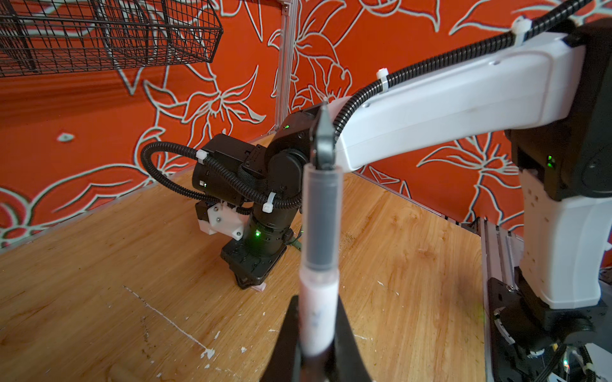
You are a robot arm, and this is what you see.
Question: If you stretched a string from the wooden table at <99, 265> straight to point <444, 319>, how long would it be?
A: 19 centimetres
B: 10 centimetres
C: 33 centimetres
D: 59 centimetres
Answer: D

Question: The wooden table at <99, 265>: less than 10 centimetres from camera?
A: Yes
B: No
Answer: B

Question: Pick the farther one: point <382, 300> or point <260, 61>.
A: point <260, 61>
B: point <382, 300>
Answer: A

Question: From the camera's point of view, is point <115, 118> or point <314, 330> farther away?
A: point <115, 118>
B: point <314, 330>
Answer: A

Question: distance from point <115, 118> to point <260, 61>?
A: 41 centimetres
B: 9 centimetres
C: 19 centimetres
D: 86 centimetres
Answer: A

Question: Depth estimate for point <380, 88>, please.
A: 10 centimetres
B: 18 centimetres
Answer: B

